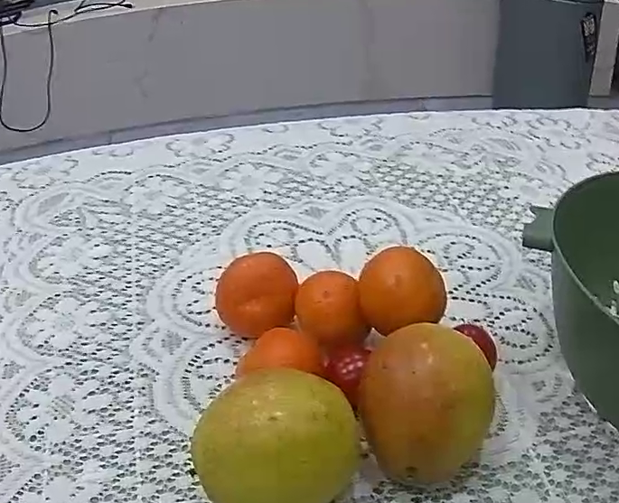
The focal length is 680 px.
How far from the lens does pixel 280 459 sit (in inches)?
9.69

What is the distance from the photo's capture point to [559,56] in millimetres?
1490

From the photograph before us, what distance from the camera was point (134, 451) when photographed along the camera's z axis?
309 mm

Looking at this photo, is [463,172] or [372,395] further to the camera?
[463,172]

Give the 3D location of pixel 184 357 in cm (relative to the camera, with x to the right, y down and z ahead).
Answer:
(-6.9, 5.7, 36.3)

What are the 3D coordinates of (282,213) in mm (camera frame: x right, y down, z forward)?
(-19, -28, 486)

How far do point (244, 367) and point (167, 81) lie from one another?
1383mm

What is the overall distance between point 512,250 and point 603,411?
0.18m

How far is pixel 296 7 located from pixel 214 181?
3.776ft

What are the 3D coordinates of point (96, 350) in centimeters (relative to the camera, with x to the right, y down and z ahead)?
(-12.1, 5.4, 36.7)

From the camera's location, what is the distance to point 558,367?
353 mm

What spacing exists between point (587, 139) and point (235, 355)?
0.43 meters

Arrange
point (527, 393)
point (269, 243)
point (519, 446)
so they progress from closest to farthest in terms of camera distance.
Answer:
point (519, 446) < point (527, 393) < point (269, 243)

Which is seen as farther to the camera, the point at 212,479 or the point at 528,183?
the point at 528,183

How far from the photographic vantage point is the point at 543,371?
0.35m

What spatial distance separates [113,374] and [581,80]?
149.9cm

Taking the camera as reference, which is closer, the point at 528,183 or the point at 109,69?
the point at 528,183

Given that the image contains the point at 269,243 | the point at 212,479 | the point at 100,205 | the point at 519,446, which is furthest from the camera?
the point at 100,205

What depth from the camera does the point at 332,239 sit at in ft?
1.49

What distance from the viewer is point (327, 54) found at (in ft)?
5.35

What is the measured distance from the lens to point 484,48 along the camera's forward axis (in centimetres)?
169.7

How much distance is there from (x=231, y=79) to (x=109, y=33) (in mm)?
316

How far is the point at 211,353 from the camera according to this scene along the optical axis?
0.36 meters
